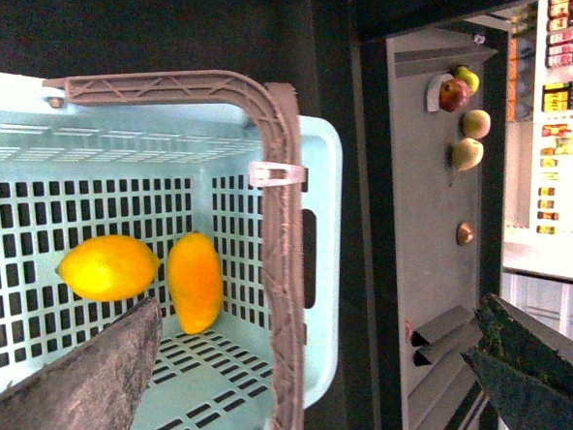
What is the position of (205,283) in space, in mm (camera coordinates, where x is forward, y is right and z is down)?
(452, -95, 81)

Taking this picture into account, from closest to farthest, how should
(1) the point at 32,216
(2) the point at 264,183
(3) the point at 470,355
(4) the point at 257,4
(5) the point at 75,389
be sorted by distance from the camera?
(5) the point at 75,389
(3) the point at 470,355
(2) the point at 264,183
(1) the point at 32,216
(4) the point at 257,4

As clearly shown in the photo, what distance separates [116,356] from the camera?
0.079 m

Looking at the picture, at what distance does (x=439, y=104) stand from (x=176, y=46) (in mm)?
746

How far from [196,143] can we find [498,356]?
0.321 m

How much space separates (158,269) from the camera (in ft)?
1.508

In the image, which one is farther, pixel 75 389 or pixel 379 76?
pixel 379 76

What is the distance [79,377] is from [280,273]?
12.4 centimetres

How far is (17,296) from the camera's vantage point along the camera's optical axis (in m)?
0.360

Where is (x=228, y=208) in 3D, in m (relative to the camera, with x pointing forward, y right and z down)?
(0.476, -0.071, -0.008)

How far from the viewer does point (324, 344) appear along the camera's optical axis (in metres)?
0.426

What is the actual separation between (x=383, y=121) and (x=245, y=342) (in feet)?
1.478

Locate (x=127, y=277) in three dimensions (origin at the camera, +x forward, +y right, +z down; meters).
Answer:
(0.378, -0.158, 0.062)

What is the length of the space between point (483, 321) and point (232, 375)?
1.168 ft

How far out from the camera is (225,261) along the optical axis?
491mm

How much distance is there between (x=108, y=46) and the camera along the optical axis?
1.326 ft

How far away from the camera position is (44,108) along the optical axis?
19.6 centimetres

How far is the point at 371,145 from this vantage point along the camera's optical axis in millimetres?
717

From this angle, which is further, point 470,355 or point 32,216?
point 32,216

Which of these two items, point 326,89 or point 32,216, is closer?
point 32,216

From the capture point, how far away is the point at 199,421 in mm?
338

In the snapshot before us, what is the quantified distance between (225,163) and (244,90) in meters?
0.301

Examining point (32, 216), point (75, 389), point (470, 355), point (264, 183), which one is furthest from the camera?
point (32, 216)
